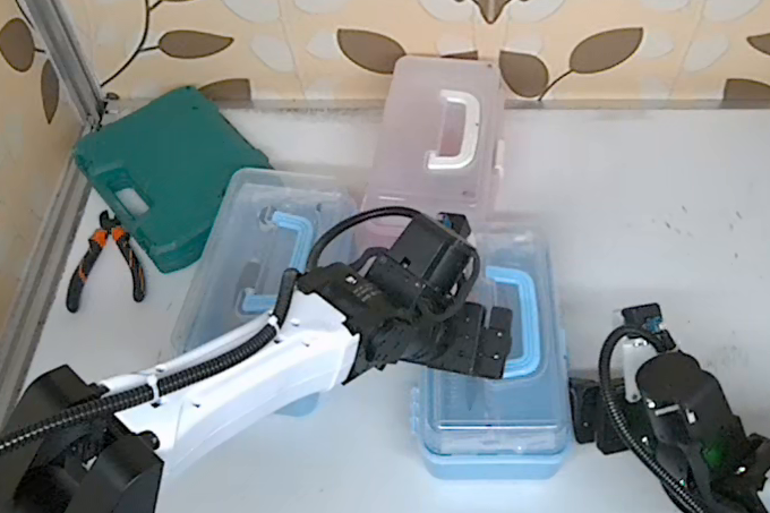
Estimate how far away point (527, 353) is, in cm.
84.1
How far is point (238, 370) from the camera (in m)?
0.520
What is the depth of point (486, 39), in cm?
117.3
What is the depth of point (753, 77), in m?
1.213
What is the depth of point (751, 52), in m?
1.190
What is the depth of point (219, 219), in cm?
94.8
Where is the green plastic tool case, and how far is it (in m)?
(179, 154), 1.112 m
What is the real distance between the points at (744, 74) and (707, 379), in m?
0.643
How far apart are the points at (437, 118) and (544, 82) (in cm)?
25.2
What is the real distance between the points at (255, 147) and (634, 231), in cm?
52.3
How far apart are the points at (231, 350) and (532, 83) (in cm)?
80.8
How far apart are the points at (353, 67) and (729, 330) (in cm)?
62.5
